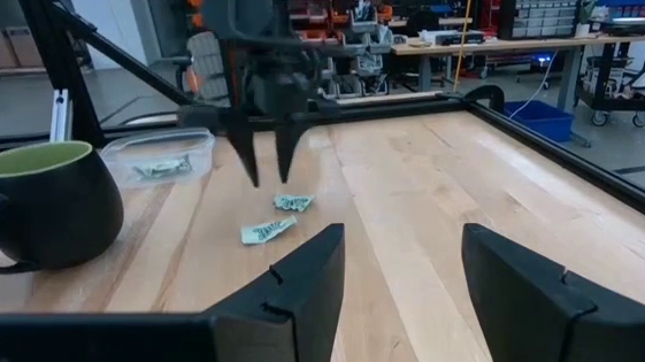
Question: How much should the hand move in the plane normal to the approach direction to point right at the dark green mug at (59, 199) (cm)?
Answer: Left 28.0 cm, then down 7.9 cm.

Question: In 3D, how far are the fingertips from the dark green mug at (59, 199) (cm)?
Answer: Approximately 35.2 cm.

